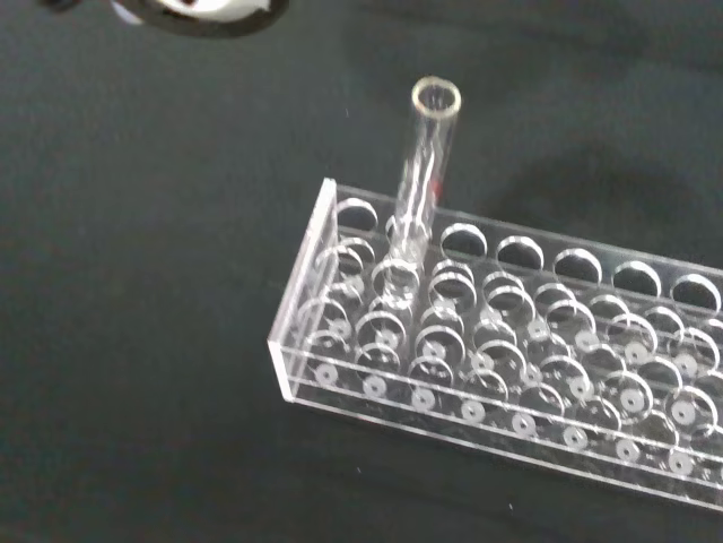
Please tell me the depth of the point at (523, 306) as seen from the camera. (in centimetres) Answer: Around 33.9 centimetres.
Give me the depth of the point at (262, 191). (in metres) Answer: 0.382 metres, roughly.
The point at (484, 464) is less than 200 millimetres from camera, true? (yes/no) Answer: no
